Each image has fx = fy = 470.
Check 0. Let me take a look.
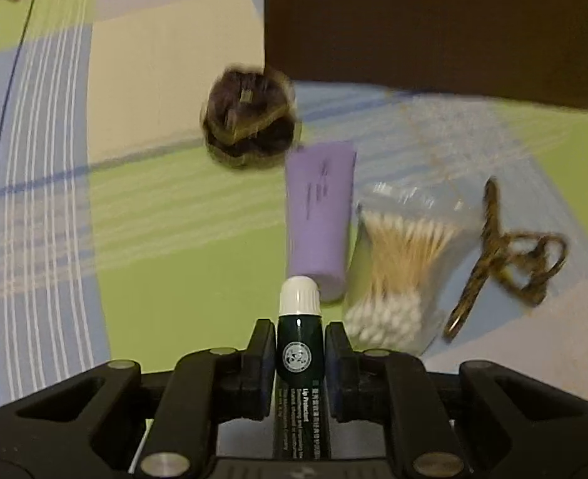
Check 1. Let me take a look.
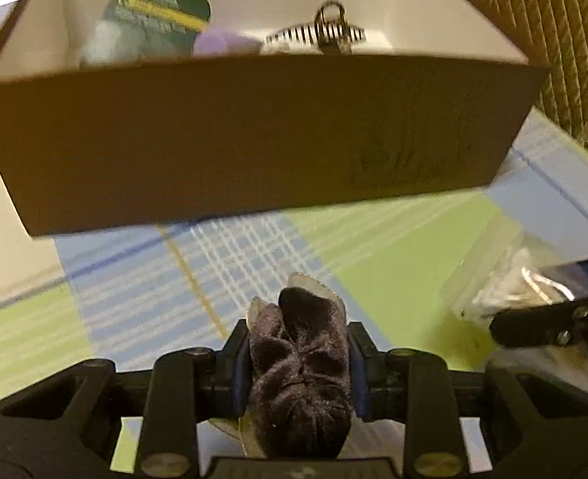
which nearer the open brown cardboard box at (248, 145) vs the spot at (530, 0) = The open brown cardboard box at (248, 145)
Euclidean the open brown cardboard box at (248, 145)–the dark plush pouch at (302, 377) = 16 cm
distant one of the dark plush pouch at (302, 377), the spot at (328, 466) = The dark plush pouch at (302, 377)
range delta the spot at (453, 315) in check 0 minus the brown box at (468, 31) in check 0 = -4 cm
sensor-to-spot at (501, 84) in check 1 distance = 25 cm
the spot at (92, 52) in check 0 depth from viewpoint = 33 cm
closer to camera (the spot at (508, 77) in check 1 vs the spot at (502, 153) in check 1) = The spot at (508, 77) in check 1
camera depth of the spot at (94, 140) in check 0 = 28 cm
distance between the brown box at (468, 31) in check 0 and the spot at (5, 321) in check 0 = 33 cm
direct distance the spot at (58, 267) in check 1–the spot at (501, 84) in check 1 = 29 cm
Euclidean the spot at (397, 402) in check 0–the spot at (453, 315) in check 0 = 15 cm
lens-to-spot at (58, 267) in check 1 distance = 25 cm
